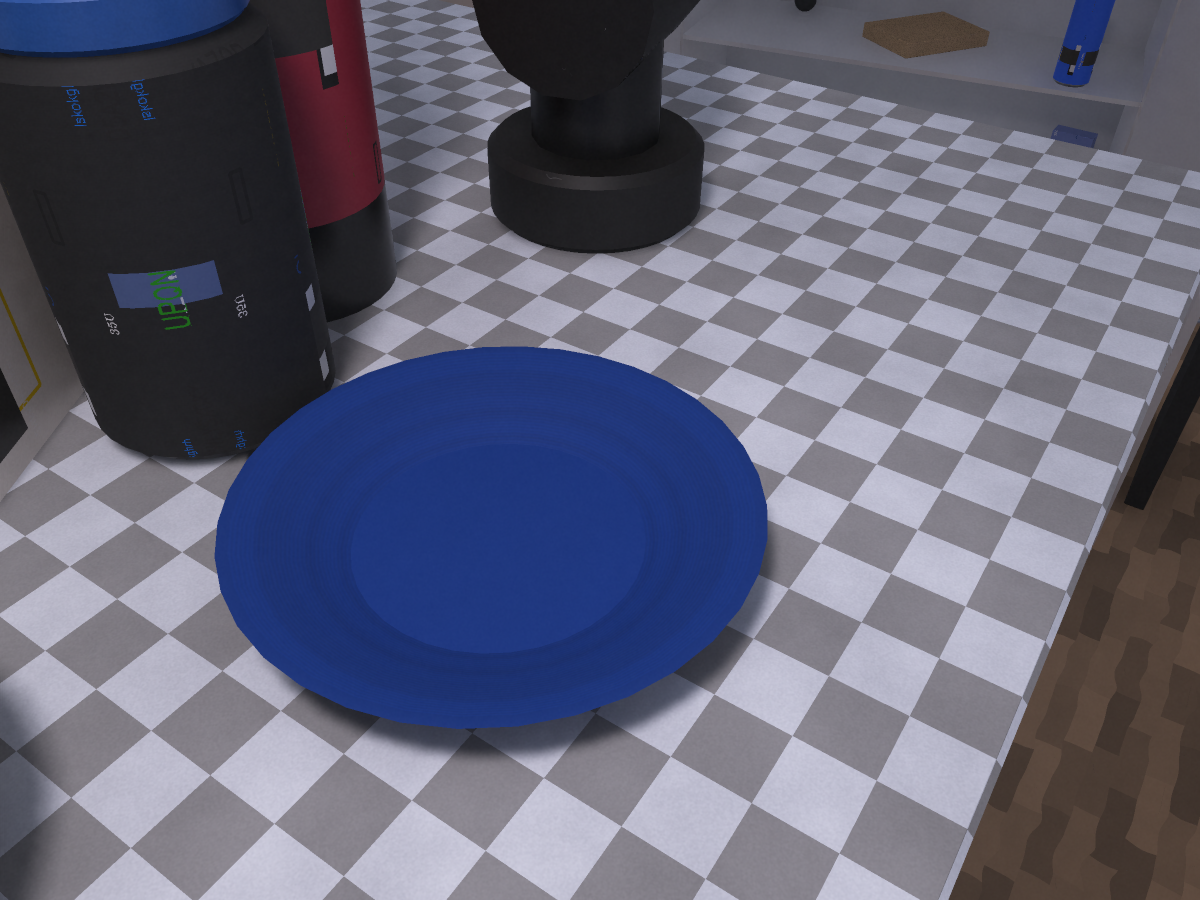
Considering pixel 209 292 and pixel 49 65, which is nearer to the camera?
pixel 49 65

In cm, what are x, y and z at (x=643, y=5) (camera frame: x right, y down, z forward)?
(1.6, -16.0, 35.8)

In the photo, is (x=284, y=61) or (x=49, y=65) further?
(x=284, y=61)

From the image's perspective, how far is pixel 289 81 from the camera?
32.6 cm

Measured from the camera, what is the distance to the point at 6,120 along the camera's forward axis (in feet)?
0.81

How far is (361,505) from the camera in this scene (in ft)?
0.98

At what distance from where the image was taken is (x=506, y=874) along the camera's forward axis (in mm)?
216

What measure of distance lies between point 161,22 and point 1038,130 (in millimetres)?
1885

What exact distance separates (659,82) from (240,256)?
208 millimetres

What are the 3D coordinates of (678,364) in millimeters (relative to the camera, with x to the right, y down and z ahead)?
(29, -31, 365)

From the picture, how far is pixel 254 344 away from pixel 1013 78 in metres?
1.57

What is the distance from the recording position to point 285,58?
1.054ft

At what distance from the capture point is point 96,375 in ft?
0.98

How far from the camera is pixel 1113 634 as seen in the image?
1.48m

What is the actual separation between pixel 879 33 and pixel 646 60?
4.762 ft

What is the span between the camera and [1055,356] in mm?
371

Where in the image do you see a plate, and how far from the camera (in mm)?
(491, 537), 290 mm

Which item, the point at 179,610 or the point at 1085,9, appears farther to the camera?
the point at 1085,9
